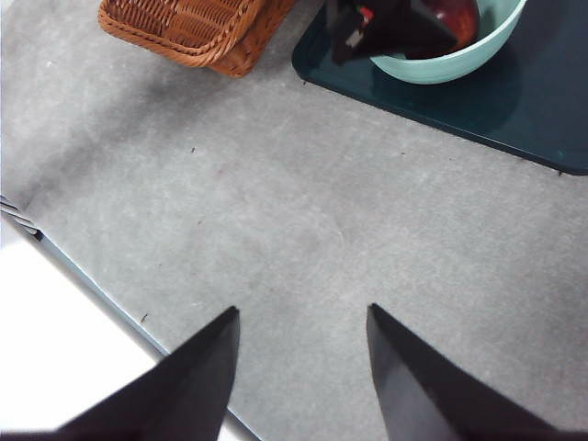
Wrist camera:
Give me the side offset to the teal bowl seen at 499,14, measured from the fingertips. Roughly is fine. right: 14 cm
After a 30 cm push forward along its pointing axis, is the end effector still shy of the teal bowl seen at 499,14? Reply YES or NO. NO
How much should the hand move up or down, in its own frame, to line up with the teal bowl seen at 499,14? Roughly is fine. up: 10 cm
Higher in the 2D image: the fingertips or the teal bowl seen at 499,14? the teal bowl seen at 499,14
